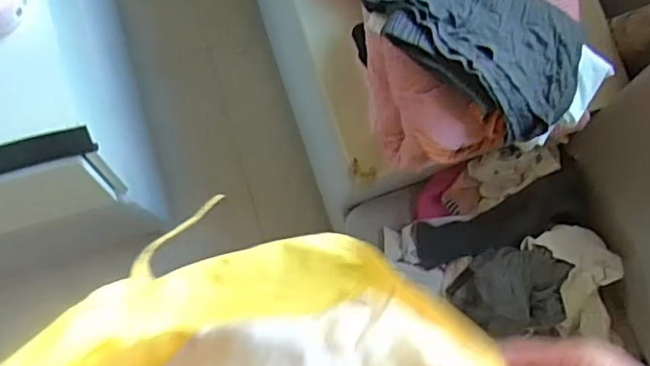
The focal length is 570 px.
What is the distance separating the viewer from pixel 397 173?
2.698ft

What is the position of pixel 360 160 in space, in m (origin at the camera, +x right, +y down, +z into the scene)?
(0.057, -0.033, 0.914)

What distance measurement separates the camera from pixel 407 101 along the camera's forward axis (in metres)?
0.760

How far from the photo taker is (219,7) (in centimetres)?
138.0

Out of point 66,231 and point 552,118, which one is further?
point 66,231

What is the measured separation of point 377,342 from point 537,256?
0.714 m

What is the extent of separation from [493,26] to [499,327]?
0.473 meters

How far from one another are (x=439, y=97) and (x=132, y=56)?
3.007ft

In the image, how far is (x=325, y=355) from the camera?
285mm

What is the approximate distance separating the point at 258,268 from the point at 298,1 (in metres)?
0.632

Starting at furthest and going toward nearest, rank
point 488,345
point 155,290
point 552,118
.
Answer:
1. point 552,118
2. point 155,290
3. point 488,345

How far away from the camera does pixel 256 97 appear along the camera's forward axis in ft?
4.393

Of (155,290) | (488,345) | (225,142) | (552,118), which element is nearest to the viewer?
(488,345)

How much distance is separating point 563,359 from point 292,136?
114.2cm

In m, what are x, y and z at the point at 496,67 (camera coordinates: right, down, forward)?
(0.207, -0.137, 0.698)

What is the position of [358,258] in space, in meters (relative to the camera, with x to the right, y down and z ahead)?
(0.025, 0.058, 0.427)

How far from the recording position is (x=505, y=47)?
2.342 ft

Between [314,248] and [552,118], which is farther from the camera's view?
[552,118]

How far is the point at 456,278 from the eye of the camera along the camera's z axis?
3.185ft

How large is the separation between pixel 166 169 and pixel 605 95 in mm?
940

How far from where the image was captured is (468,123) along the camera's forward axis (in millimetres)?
737

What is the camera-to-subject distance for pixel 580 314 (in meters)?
0.966
